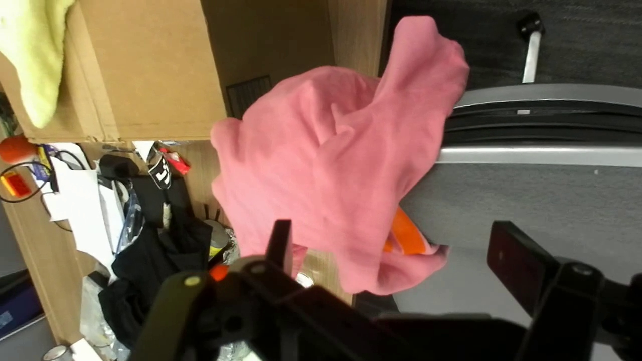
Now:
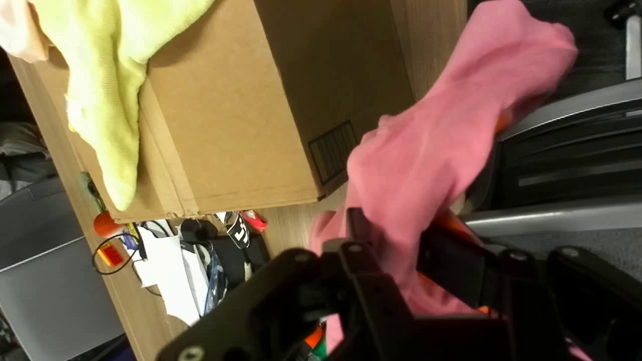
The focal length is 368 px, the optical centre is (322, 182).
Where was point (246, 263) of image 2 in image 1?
[165, 204]
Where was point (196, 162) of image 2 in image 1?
[120, 90]
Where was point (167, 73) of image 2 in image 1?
[99, 0]
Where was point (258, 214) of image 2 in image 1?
[181, 158]
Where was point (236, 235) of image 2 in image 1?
[158, 176]
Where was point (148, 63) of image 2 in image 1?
out of view
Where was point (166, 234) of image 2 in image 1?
[83, 168]
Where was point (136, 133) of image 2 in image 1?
[60, 53]
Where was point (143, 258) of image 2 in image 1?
[54, 191]
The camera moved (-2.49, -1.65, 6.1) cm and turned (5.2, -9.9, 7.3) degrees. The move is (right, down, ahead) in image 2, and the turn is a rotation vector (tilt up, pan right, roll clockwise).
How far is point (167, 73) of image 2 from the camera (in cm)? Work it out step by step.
In image 1: (99, 0)
Lens distortion: small
Without the rotation = (99, 0) rotated by (-5.2, 9.9, -7.3) degrees = (168, 75)
Disparity in y = 75 - 73 = 2 px, too small to triangulate
Depth by eye ~ 32.8 cm
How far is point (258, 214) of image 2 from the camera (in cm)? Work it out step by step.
In image 1: (181, 158)
Lens distortion: small
Without the rotation = (181, 158) rotated by (-5.2, 9.9, -7.3) degrees = (250, 205)
Disparity in y = 205 - 214 = -9 px, too small to triangulate
Depth by eye ~ 74.9 cm
